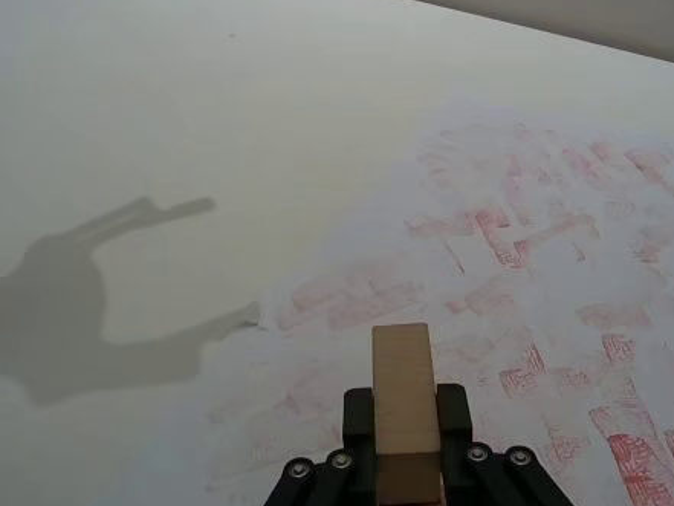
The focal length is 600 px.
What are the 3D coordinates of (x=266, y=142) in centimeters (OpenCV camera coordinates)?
(-3.8, -6.1, 33.6)

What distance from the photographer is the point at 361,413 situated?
0.17 metres

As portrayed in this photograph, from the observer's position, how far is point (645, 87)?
352 mm

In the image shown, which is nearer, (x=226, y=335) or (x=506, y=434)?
(x=506, y=434)

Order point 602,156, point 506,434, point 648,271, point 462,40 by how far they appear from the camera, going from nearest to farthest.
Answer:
1. point 506,434
2. point 648,271
3. point 602,156
4. point 462,40

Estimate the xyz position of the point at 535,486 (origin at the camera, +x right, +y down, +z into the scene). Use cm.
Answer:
(4.6, 5.4, 13.6)

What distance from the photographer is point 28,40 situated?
46.0 centimetres

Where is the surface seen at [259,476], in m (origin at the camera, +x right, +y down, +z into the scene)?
(-0.024, 0.069, 0.189)

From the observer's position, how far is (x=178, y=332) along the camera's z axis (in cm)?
23.7

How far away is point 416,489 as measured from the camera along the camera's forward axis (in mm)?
165

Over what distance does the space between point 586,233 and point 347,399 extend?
15.1 centimetres

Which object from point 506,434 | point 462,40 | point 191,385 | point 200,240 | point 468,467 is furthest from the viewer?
point 462,40

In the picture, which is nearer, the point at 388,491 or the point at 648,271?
the point at 388,491

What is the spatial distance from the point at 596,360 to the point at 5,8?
531mm

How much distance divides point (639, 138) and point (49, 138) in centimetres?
33.0

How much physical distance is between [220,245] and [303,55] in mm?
193

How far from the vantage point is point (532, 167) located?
302 mm

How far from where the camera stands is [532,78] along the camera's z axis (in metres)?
0.37

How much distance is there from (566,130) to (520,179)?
0.06 m

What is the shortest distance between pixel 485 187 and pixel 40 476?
217mm

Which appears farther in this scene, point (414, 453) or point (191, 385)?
point (191, 385)

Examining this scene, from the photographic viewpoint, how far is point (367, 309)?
239 millimetres

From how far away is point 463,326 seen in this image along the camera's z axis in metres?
0.23
